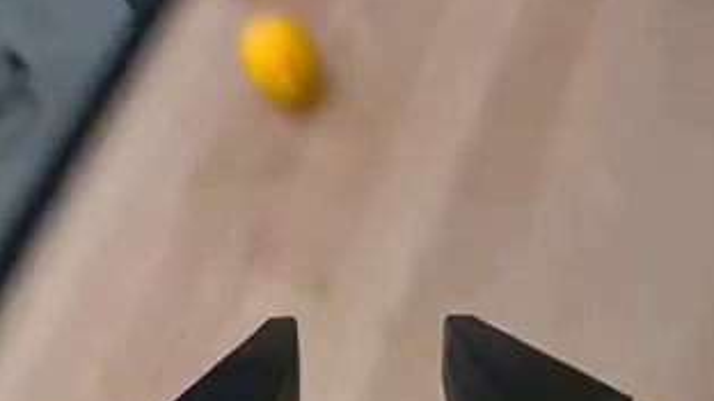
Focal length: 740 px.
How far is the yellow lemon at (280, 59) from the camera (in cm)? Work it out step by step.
Physical size ≈ 5.9 cm
Opposite edges: (280, 17), (280, 104)
Apparent size = 104 - 17 = 87 px
Depth = focal length · physical size / apparent size = 740 · 5.9 / 87 = 50.2 cm
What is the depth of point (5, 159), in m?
2.153
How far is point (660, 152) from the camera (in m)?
0.393
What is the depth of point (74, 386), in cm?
48.8
